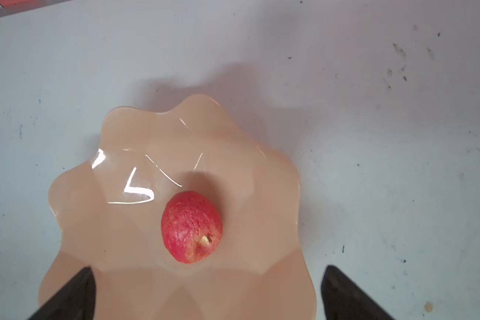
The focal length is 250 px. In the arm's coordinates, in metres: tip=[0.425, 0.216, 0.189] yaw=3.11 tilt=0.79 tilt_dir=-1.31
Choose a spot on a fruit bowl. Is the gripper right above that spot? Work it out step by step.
Fruit bowl: at (222, 308)
Going straight down, the gripper lands at: (249, 239)
Error right in the image ≈ -0.027 m
Error up in the image ≈ -0.057 m
Image right, in the arm's axes = (cos(yaw), sin(yaw)) = (cos(3.11), sin(3.11)) = (-1.000, 0.032)
Image up, in the arm's axes = (-sin(yaw), cos(yaw)) = (-0.032, -1.000)
Move = error right × image right + error up × image up = -0.027 × (-1.000, 0.032) + (-0.057) × (-0.032, -1.000) = (0.029, 0.056) m
Target = tip + move = (0.425, 0.216) + (0.029, 0.056) = (0.454, 0.272) m
Distance to move = √(0.029² + 0.056²) = 0.063 m
Lined up (within 0.02 m)? 0.063 ≥ 0.02, so no
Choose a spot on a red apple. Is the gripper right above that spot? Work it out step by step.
Red apple: at (193, 228)
Going straight down, the gripper lands at: (249, 239)
Error right in the image ≈ -0.048 m
Error up in the image ≈ 0.010 m
Image right, in the arm's axes = (cos(yaw), sin(yaw)) = (cos(3.11), sin(3.11)) = (-1.000, 0.032)
Image up, in the arm's axes = (-sin(yaw), cos(yaw)) = (-0.032, -1.000)
Move = error right × image right + error up × image up = -0.048 × (-1.000, 0.032) + 0.010 × (-0.032, -1.000) = (0.048, -0.012) m
Target = tip + move = (0.425, 0.216) + (0.048, -0.012) = (0.473, 0.204) m
Distance to move = √(0.048² + (-0.012)²) = 0.049 m
Lined up (within 0.02 m)? 0.049 ≥ 0.02, so no
